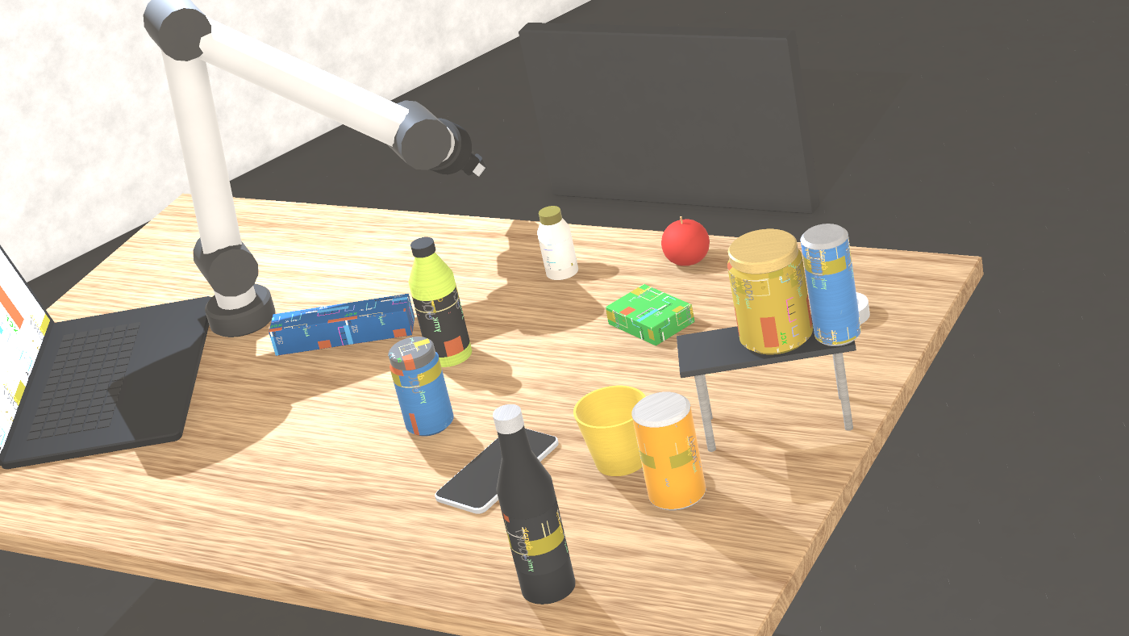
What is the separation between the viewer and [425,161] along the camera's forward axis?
280.8cm

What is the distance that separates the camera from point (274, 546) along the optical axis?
2.507 meters

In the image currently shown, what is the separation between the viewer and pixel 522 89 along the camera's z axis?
18.803 feet

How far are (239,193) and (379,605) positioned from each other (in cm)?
325.0

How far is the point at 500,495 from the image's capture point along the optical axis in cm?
226.5

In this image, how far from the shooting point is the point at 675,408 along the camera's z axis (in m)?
2.375

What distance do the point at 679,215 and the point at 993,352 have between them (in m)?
0.976

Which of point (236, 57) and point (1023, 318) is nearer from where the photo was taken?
point (236, 57)

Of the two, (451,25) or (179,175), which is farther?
(451,25)

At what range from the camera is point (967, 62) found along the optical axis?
5.372 metres

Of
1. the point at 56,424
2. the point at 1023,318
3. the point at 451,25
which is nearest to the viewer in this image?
the point at 56,424

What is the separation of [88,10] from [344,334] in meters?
2.588

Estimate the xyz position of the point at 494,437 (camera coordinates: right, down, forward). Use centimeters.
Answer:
(-8.5, 14.6, 261.7)

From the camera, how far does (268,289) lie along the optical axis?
2983mm

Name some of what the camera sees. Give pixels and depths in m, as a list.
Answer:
- bottle (556, 244): 2.890 m

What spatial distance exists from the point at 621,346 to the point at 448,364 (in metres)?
0.226

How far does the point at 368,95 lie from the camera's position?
279.9cm

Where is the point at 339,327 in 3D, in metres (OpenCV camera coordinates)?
(-0.298, 0.012, 2.860)
